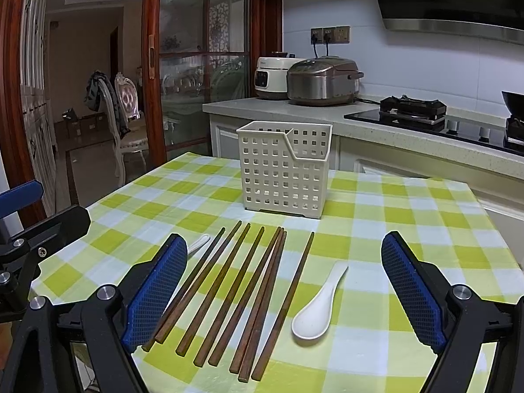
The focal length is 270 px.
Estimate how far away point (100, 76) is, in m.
1.845
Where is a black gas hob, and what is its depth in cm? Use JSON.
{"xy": [454, 127], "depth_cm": 64.7}
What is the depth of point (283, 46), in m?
1.612
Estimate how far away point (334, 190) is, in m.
0.565
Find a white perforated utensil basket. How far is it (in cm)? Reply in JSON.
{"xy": [283, 159], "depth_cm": 43.2}
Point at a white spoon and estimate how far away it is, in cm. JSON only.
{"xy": [310, 324], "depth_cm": 23.6}
